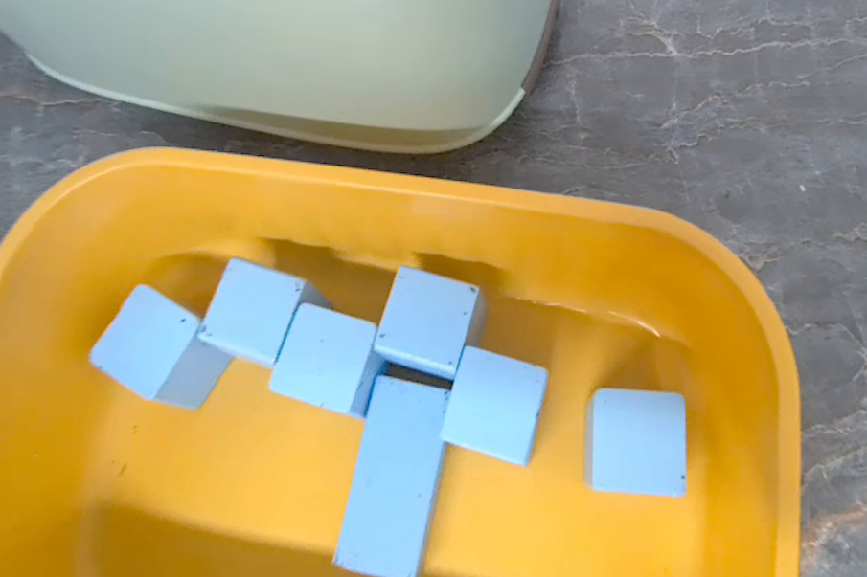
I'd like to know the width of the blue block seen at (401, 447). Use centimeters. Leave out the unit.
2.8
